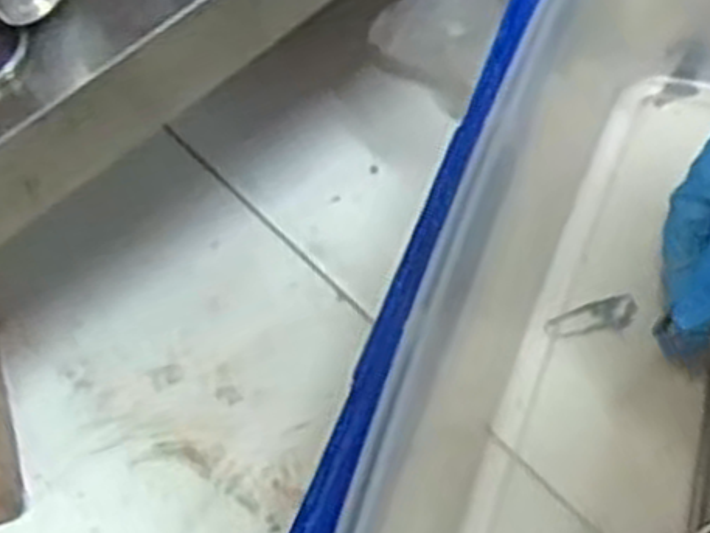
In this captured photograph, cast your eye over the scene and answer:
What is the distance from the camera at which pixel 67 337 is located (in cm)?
54.1

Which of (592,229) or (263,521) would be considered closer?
(263,521)

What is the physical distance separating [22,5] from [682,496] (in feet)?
1.017

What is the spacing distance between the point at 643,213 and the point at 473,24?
12.3 cm

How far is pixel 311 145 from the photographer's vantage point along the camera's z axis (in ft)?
1.914

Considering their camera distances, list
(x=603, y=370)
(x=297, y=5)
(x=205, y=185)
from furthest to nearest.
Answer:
(x=205, y=185)
(x=603, y=370)
(x=297, y=5)

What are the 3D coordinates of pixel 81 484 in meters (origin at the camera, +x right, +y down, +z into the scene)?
(-0.113, 0.090, 0.503)

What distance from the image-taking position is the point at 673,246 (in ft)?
1.656

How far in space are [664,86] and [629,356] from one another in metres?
0.154

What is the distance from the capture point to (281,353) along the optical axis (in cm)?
53.2

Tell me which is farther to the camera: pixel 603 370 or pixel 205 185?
pixel 205 185

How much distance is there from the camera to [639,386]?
511mm

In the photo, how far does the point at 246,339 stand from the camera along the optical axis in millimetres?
537

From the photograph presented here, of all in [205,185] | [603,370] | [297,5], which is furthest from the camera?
[205,185]

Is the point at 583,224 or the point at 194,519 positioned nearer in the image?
the point at 194,519

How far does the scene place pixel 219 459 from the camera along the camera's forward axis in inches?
19.94

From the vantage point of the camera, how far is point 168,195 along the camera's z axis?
56.9 centimetres

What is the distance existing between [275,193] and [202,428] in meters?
0.120

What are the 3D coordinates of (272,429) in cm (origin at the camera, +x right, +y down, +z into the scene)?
(-3.5, 6.9, 51.2)

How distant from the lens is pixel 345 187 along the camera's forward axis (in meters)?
0.575

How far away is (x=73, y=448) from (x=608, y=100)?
300mm

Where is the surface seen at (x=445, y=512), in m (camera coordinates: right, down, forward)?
(0.036, 0.099, 0.486)

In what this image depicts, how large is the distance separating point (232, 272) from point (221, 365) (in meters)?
0.047
